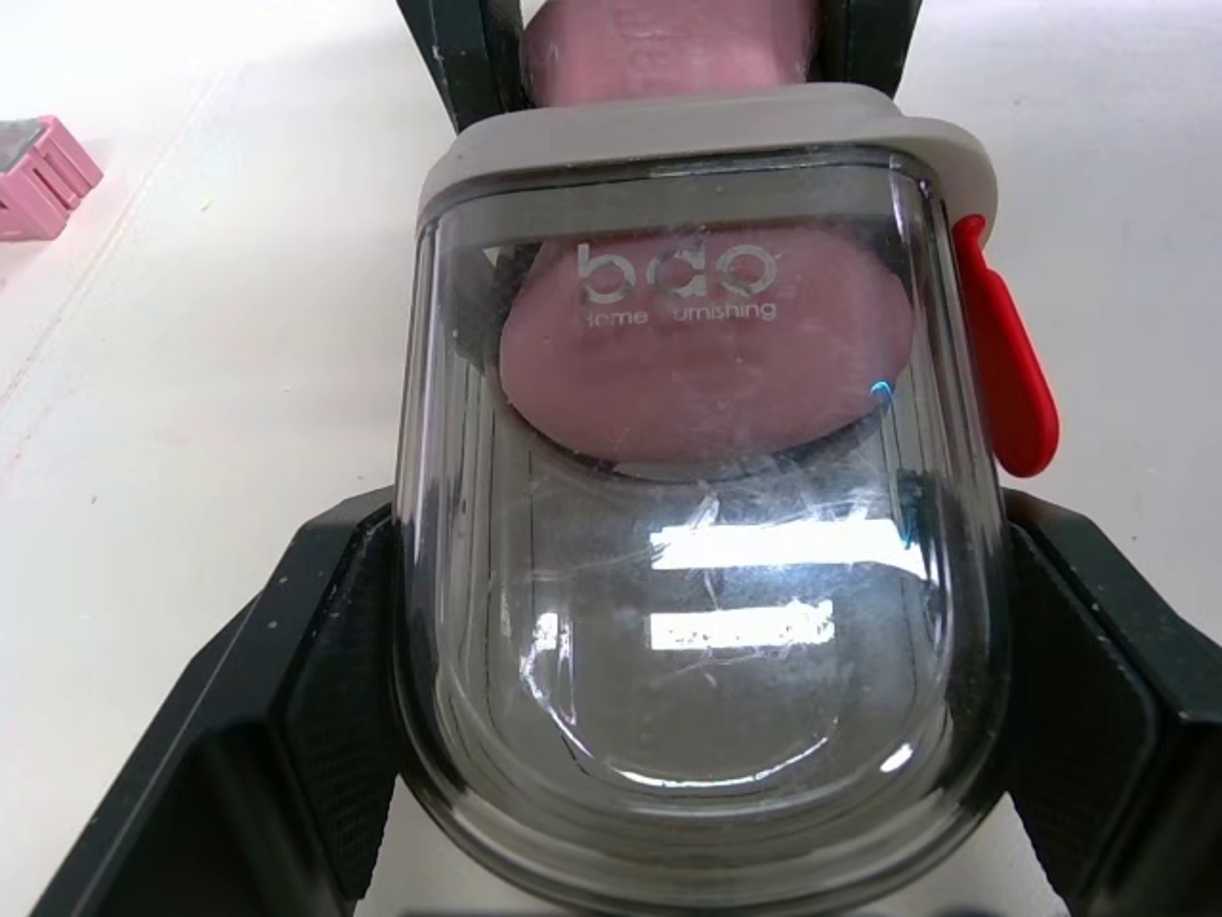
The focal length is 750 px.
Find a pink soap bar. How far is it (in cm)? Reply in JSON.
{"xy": [722, 344], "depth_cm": 8.1}
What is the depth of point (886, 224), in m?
0.084
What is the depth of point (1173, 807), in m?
0.058
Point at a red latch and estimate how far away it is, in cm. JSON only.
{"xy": [1020, 405], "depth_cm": 9.1}
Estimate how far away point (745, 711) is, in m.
0.071
